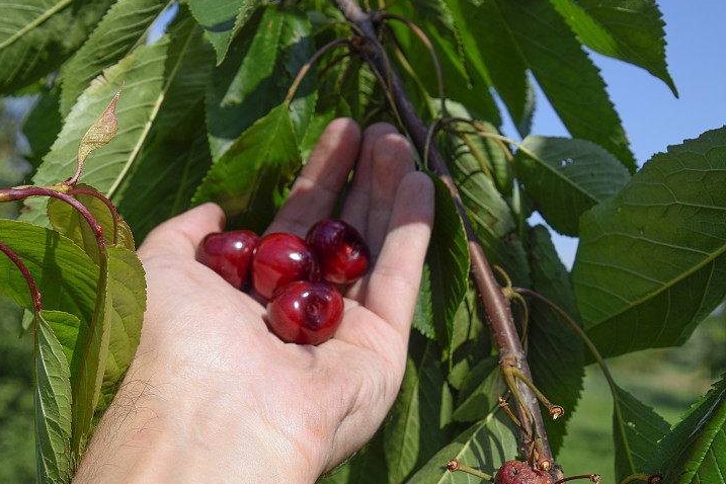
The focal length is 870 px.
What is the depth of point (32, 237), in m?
0.24
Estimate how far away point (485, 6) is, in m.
0.35
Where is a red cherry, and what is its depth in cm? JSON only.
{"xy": [305, 312], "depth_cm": 30.9}
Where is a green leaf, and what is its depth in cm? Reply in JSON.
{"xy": [553, 333], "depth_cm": 30.9}
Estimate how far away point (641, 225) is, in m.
0.27
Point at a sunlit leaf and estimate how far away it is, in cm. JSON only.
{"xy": [51, 413], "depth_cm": 23.1}
